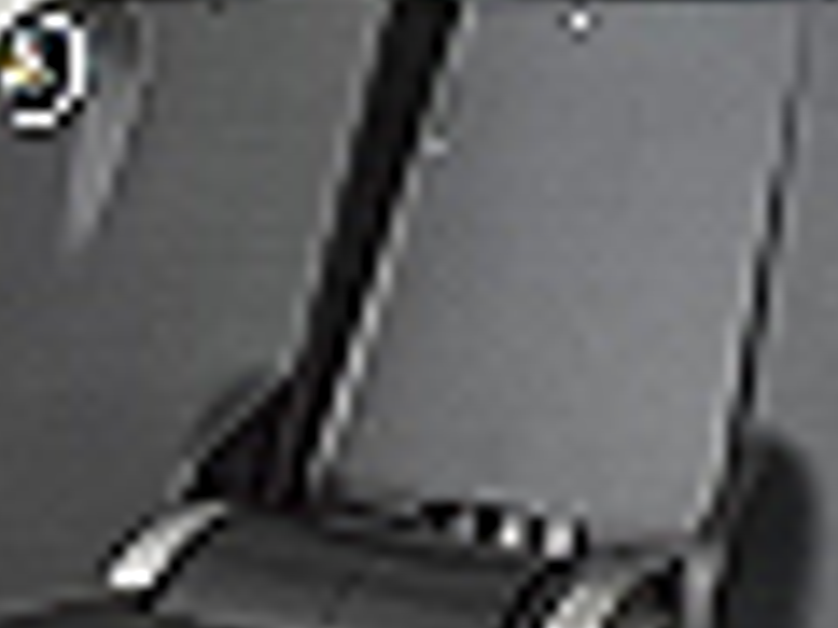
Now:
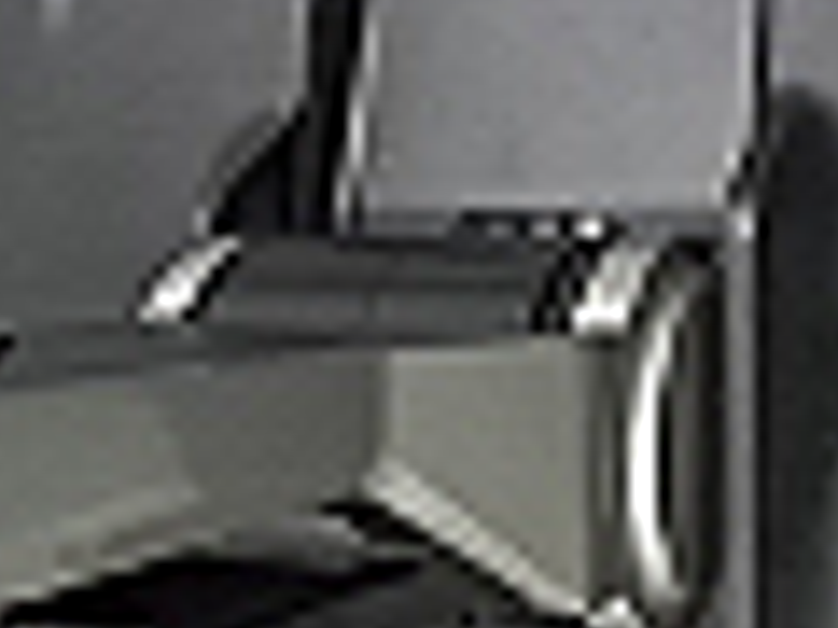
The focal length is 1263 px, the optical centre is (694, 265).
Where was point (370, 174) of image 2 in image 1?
[353, 436]
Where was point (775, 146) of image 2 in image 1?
[746, 491]
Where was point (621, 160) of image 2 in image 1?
[596, 469]
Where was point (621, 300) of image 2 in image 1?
out of view
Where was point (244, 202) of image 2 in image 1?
[228, 456]
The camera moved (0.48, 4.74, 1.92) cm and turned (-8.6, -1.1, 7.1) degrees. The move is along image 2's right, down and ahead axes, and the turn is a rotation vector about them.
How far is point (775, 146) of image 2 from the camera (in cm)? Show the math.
Same point in image 1: (746, 491)
Lens distortion: small
With the camera's turn undone = (746, 491) rotated by (8.6, 1.1, -7.1) degrees = (785, 290)
Shift in y = 290 − 146 = 144 px
Pixels from centre = 290 − 265 = 25 px
Depth = (focal length × move down − pixels from centre × move ahead) / shift = (1263 × 4.74 − 25 × 1.92) / 144 = (5986.62 − 48) / 144 = 5938.62 / 144 = 41.2 cm
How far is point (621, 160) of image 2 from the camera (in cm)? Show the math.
Same point in image 1: (596, 469)
Lens distortion: small
With the camera's turn undone = (596, 469) rotated by (8.6, 1.1, -7.1) degrees = (635, 287)
Shift in y = 287 − 160 = 127 px
Pixels from centre = 287 − 265 = 22 px
Depth = (focal length × move down − pixels from centre × move ahead) / shift = (1263 × 4.74 − 22 × 1.92) / 127 = (5986.62 − 42.24) / 127 = 5944.38 / 127 = 46.8 cm
